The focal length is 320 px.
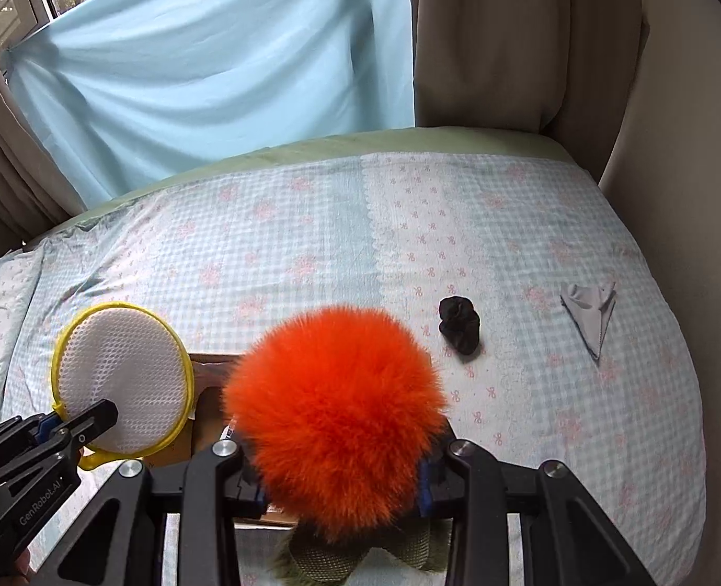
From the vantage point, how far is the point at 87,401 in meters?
0.139

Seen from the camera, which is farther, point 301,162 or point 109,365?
point 301,162

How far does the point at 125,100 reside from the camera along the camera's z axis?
26.12 inches

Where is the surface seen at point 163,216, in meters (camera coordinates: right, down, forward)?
(-0.447, -0.181, 0.622)

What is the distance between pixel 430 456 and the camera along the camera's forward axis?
0.242 feet

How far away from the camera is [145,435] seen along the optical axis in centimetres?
17.1

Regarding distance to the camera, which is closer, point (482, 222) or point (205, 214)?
point (482, 222)

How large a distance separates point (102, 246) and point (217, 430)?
59.3 centimetres

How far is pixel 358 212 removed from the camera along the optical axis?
554 mm

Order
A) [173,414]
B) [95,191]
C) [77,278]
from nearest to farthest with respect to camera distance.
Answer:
[173,414] < [77,278] < [95,191]

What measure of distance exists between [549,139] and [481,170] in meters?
0.311

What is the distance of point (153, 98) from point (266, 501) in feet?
3.558

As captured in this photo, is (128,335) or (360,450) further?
(128,335)

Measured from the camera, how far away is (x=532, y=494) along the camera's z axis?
60 mm

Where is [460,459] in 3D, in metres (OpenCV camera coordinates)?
(0.026, 0.042, 0.071)

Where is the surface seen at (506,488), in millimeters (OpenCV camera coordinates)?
(37, 48, 63)

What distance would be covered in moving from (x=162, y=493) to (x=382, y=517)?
5.5 cm

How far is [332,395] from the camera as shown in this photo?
74 mm

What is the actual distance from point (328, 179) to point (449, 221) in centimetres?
25.0

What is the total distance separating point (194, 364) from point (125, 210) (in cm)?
60.7

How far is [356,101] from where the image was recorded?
0.843 meters

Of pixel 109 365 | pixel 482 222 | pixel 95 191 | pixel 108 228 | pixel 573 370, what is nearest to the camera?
pixel 109 365

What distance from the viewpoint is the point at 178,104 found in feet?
2.419
